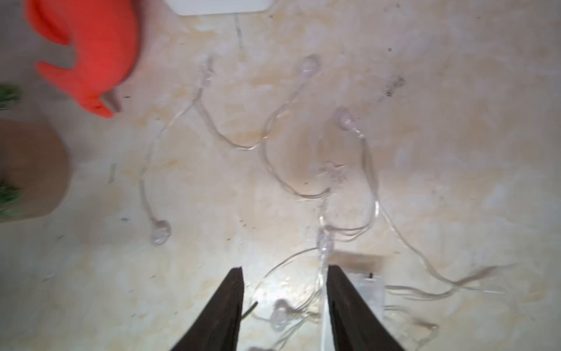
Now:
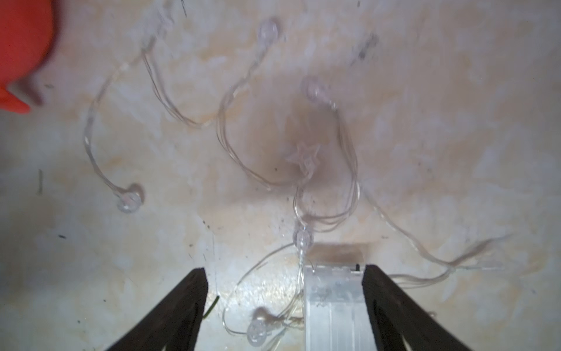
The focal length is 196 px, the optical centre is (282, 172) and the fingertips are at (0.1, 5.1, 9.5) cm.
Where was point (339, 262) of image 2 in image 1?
[355, 269]
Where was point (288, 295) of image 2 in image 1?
[307, 292]
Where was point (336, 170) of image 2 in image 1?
[358, 190]
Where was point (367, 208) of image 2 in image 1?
[383, 225]
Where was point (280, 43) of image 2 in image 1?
[319, 77]
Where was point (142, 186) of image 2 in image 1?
[192, 185]
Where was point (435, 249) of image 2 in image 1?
[442, 268]
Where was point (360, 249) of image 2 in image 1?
[374, 260]
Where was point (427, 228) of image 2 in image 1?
[436, 249]
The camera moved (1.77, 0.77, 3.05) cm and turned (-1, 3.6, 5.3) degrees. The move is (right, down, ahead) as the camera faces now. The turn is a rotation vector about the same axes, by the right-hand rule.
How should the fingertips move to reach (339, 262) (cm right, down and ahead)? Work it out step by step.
In image 1: (355, 269)
Lens distortion: small, but non-square pixels can throw off triangulation
Estimated depth ≈ 16.4 cm
Right of the camera ≈ 4.8 cm
Down from the camera ≈ 7.0 cm
Offset = (right, down, depth) − fingertips = (4.8, 7.0, 16.4) − (0.1, 5.1, 9.5) = (4.7, 1.9, 6.9) cm
Would closing now pinch that exact spot? no
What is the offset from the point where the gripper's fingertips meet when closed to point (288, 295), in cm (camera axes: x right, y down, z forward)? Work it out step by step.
In image 1: (307, 292)
Lens distortion: small
Corrected for the turn = (307, 292) rotated by (1, -3.6, -5.3) degrees = (305, 284)
Disparity in x = 305 − 288 = 17 px
Pixels from centre = 305 − 282 = 23 px
Depth = (focal length × move right − pixels from centre × move ahead) / disparity = (196 × 1.77 − 23 × 3.05) / 17 = (346.92 − 70.15) / 17 = 276.77 / 17 = 16.3 cm
Right of the camera ≈ 0.5 cm
Down from the camera ≈ 9.5 cm
Offset = (right, down, depth) − fingertips = (0.5, 9.5, 16.3) − (0.1, 5.1, 9.5) = (0.4, 4.4, 6.8) cm
Would closing now pinch that exact spot? no
